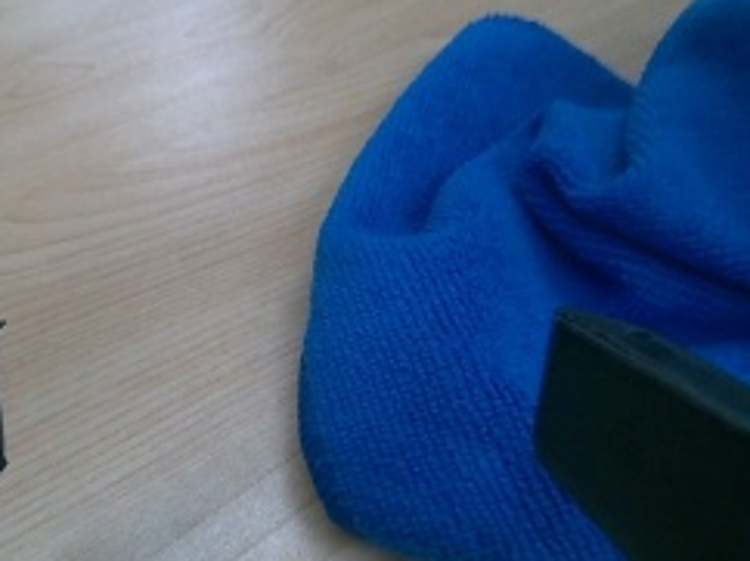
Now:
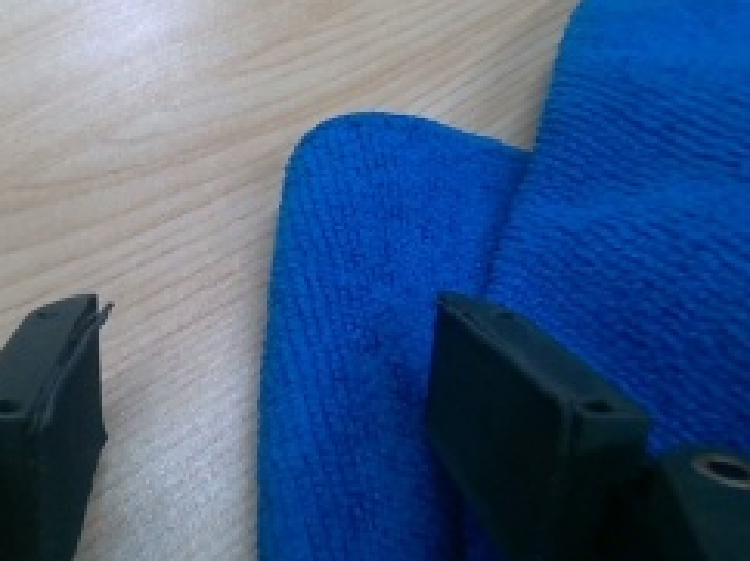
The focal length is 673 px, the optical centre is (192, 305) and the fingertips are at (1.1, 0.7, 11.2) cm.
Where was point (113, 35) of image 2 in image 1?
[175, 80]
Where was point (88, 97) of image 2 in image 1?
[153, 120]
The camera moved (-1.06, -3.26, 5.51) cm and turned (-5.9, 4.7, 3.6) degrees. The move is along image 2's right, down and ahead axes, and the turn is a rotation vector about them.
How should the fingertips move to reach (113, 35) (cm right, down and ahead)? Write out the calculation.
Same point in image 1: (175, 80)
Lens distortion: small
Corrected for the turn = (175, 80) rotated by (5.9, -4.7, -3.6) degrees = (101, 2)
Parallax in y = 2 − 35 = -33 px
Pixels from centre = 2 − 305 = -303 px
Depth = (focal length × move down − pixels from centre × move ahead) ÷ parallax = (673 × (-3.26) − (-303) × 5.51) ÷ (-33) = (-2193.98 − (-1669.53)) ÷ (-33) = -524.45 ÷ (-33) = 15.9 cm
Right of the camera = (x − centre x) × depth ÷ focal length = (113 − 192) × 15.9 ÷ 673 = -1.9 cm
Down from the camera = (y − centre y) × depth ÷ focal length = (35 − 305) × 15.9 ÷ 673 = -6.4 cm
From the fingertips = (right, down, depth) − fingertips = (-1.9, -6.4, 15.9) − (1.1, 0.7, 11.2) = (-3.0, -7.1, 4.7) cm
Between the fingers? no
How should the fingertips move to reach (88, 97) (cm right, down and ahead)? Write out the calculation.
Same point in image 1: (153, 120)
Lens distortion: small
Corrected for the turn = (153, 120) rotated by (5.9, -4.7, -3.6) degrees = (81, 46)
Parallax in y = 46 − 97 = -51 px
Pixels from centre = 46 − 305 = -259 px
Depth = (focal length × move down − pixels from centre × move ahead) ÷ parallax = (673 × (-3.26) − (-259) × 5.51) ÷ (-51) = (-2193.98 − (-1427.09)) ÷ (-51) = -766.89 ÷ (-51) = 15.0 cm
Right of the camera = (x − centre x) × depth ÷ focal length = (88 − 192) × 15.0 ÷ 673 = -2.3 cm
Down from the camera = (y − centre y) × depth ÷ focal length = (97 − 305) × 15.0 ÷ 673 = -4.6 cm
From the fingertips = (right, down, depth) − fingertips = (-2.3, -4.6, 15.0) − (1.1, 0.7, 11.2) = (-3.4, -5.3, 3.8) cm
Between the fingers? no
